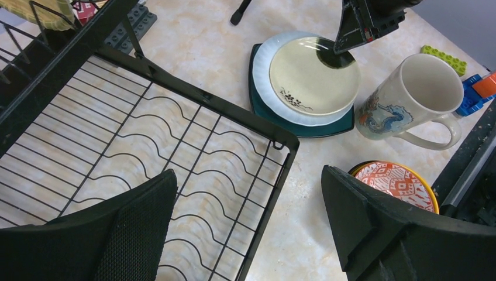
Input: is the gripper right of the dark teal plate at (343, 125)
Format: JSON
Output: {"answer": false}
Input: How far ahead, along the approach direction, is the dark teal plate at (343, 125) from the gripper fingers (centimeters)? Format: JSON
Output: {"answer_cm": 21.5}
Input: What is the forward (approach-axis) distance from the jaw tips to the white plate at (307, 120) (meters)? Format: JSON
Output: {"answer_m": 0.199}
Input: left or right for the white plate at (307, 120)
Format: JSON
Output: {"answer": "right"}
